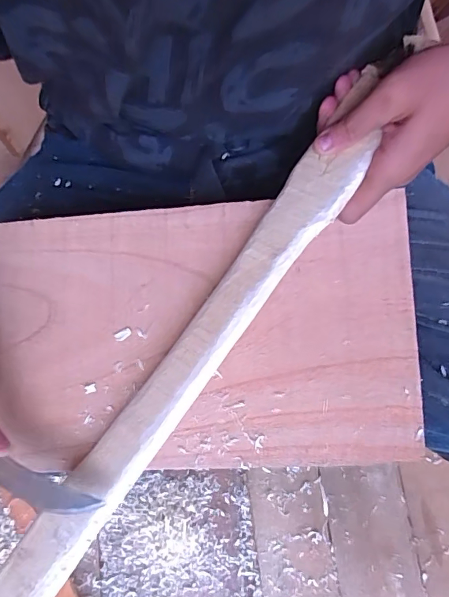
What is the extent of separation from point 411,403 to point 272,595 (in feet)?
1.006

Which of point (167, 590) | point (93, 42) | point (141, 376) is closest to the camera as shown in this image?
point (93, 42)

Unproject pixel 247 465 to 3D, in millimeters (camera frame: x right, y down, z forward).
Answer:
(16, 123, 315)

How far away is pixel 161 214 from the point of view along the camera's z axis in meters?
0.378

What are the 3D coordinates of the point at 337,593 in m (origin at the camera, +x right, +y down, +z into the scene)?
(0.127, 0.334, 0.471)

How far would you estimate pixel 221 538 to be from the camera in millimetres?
493

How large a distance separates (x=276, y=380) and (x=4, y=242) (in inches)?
9.94

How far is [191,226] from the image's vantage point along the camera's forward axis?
0.374m

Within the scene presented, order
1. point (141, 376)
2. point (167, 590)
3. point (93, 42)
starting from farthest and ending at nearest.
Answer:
point (167, 590), point (141, 376), point (93, 42)

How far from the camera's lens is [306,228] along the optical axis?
33.3 cm

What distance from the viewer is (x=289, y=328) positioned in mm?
344

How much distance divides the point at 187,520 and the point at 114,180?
376mm

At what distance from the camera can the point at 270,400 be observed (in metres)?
0.330

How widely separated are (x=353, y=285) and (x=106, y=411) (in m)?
0.210

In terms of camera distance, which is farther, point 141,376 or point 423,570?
point 423,570

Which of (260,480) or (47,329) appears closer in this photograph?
(47,329)

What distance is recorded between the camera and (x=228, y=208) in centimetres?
37.6

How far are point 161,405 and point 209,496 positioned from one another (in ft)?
0.832

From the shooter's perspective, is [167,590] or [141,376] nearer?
[141,376]

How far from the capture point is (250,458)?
317 millimetres

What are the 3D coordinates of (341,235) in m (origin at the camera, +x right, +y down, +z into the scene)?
(0.088, -0.044, 0.360)

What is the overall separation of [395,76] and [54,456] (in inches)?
13.93

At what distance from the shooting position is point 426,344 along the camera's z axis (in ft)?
1.149
